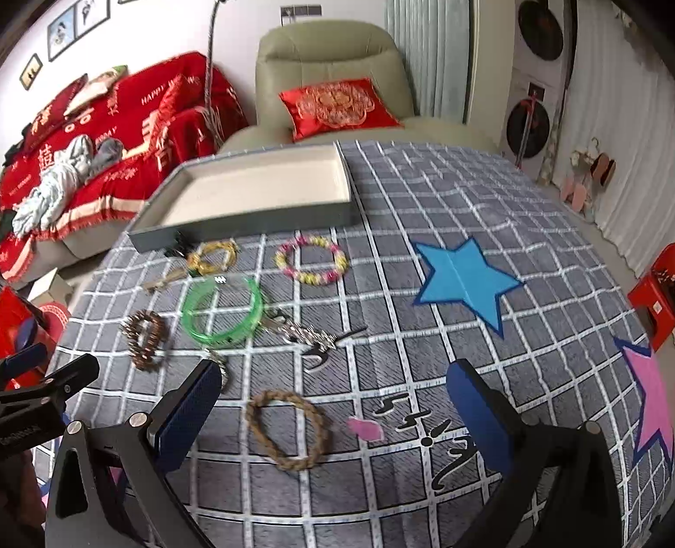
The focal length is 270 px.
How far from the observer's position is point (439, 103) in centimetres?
105.1

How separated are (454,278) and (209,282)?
0.245 meters

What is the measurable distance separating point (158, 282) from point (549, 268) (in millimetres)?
459

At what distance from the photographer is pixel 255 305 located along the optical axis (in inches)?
8.84

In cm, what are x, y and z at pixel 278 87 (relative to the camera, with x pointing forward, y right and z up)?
(101.8, -27.1, 88.8)

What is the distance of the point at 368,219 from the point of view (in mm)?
314

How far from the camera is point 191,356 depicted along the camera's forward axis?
0.191 m

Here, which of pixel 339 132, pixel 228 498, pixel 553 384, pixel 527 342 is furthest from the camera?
pixel 339 132

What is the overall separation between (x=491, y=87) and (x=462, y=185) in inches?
43.50

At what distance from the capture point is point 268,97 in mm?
1038

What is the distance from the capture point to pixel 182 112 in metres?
0.781

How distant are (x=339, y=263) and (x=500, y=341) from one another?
0.166 metres

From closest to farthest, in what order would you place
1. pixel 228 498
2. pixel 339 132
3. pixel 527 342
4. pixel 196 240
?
pixel 228 498
pixel 527 342
pixel 196 240
pixel 339 132

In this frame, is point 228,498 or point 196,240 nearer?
point 228,498

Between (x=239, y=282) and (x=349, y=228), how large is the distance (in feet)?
0.444

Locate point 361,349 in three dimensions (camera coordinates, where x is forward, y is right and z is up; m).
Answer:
(0.196, 0.018, -0.057)

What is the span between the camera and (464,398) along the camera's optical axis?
0.277ft

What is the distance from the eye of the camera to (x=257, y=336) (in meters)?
0.206

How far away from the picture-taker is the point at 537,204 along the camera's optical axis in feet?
1.191

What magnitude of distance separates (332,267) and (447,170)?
0.320 metres

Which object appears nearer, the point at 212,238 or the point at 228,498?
the point at 228,498

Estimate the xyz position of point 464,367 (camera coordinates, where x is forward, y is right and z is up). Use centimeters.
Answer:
(9.0, 4.9, -3.6)

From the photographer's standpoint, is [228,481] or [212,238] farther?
[212,238]
